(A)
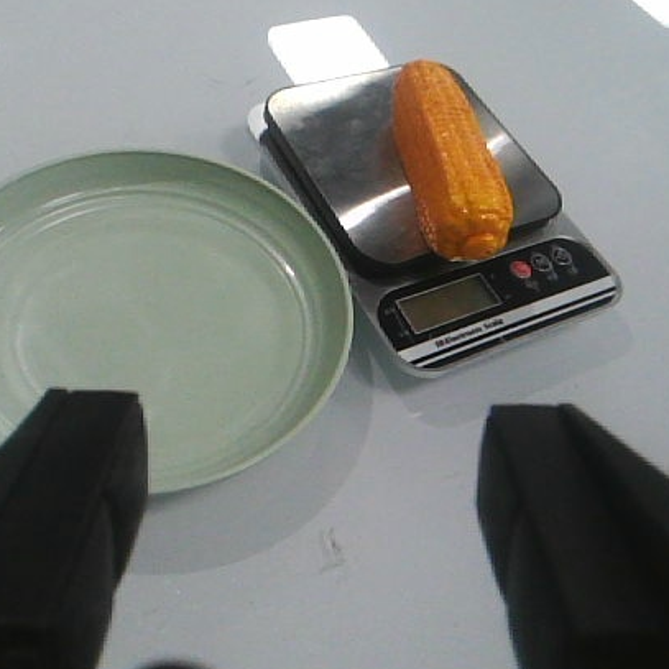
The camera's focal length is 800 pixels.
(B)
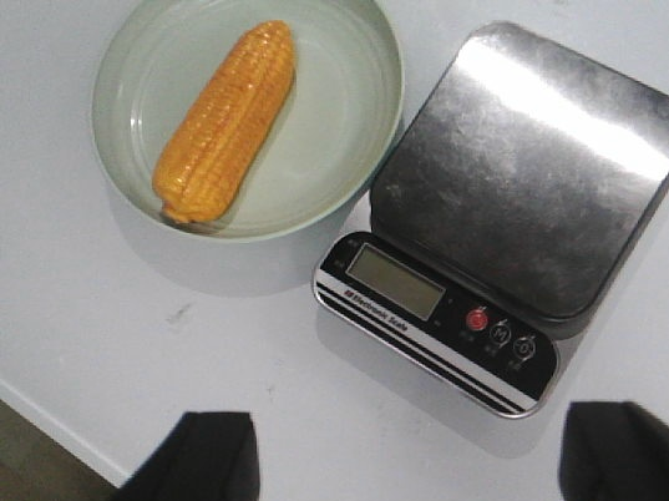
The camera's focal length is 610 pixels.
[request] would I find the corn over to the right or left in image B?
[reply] left
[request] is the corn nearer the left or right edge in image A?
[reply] right
